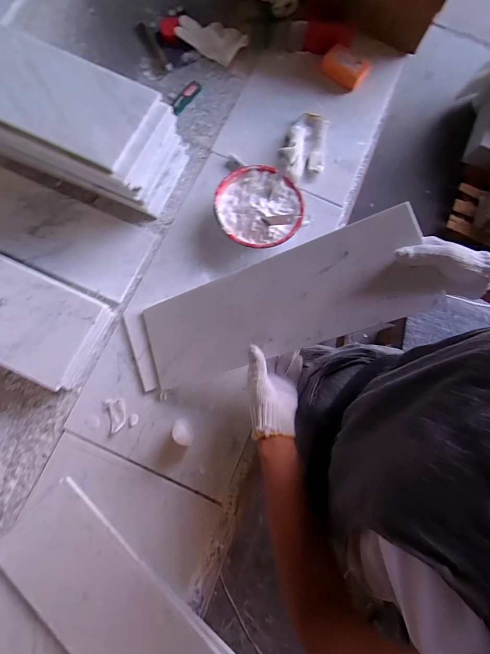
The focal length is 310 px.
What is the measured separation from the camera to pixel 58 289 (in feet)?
1.710

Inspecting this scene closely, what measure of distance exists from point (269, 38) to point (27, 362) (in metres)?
0.822

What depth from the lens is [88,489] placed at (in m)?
0.519

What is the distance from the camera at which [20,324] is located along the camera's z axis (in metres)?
0.506

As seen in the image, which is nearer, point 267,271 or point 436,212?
point 267,271

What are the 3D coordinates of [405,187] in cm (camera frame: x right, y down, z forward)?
(76.3, -66.1, 147.0)

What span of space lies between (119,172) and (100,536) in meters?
0.575

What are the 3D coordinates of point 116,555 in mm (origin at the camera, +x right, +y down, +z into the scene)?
(-206, 366, 498)

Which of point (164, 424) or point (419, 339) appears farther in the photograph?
point (419, 339)

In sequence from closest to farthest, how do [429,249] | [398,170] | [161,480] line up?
1. [429,249]
2. [161,480]
3. [398,170]

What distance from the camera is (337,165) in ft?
2.141

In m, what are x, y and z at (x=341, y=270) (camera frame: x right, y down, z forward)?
(0.141, -0.082, 0.453)

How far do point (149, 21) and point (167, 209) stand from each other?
48.1cm

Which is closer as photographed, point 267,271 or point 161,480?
point 267,271

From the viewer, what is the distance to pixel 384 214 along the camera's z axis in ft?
1.435

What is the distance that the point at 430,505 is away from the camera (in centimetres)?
18.8

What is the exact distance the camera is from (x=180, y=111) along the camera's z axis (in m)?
0.671

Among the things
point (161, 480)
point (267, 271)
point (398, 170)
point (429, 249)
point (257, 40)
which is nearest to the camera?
point (429, 249)

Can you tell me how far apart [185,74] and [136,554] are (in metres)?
0.951

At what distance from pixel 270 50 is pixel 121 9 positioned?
0.383 meters

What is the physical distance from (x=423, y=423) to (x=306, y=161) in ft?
1.900

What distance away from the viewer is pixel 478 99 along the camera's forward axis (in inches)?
55.78

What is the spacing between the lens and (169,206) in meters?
0.632
